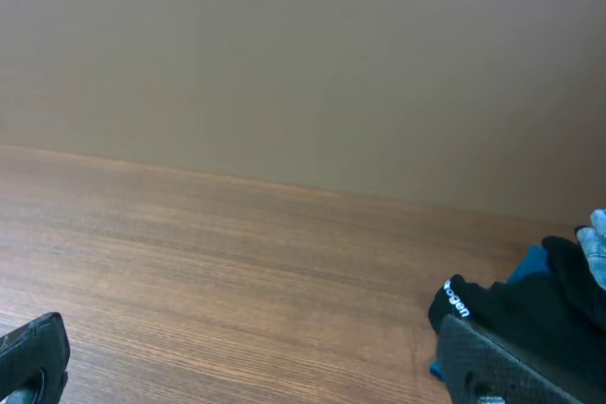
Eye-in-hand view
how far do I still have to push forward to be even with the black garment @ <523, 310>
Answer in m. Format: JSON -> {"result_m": 0.211}
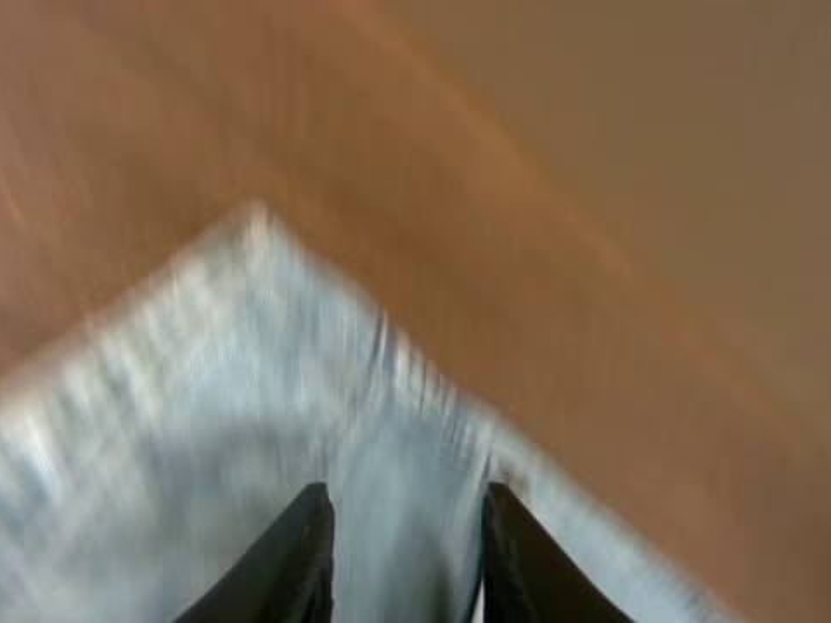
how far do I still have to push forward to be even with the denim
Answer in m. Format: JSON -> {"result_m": 0.008}
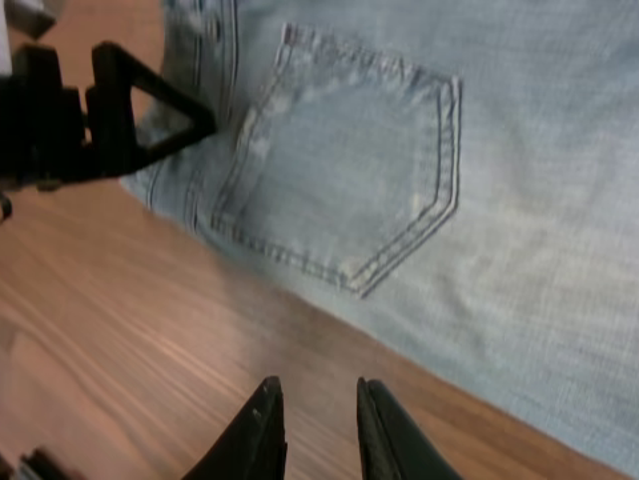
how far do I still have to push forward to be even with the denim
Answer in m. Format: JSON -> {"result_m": 0.147}
